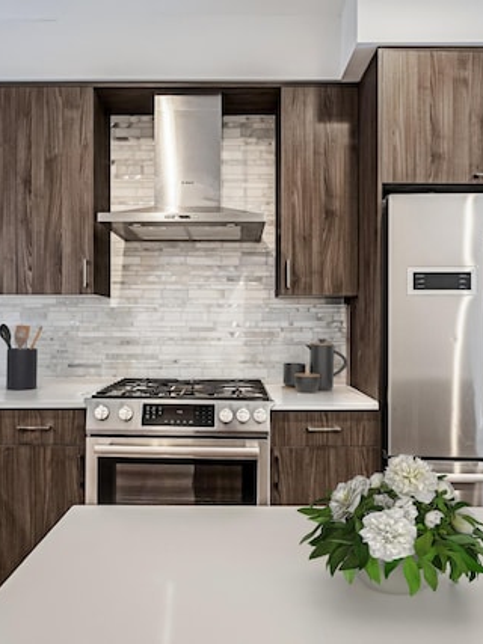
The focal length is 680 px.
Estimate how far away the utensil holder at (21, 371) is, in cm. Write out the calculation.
Edges: (21, 348), (21, 390)
Physical size: about 21.3 cm
Size in the image = 390 - 348 = 42 px
Depth = focal length * physical size / size in the image = 680 * 21.3 / 42 = 344.9 cm
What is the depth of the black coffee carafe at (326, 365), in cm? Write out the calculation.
Edges: (324, 338), (324, 391)
Physical size: about 26.6 cm
Size in the image = 391 - 338 = 53 px
Depth = focal length * physical size / size in the image = 680 * 26.6 / 53 = 341.3 cm
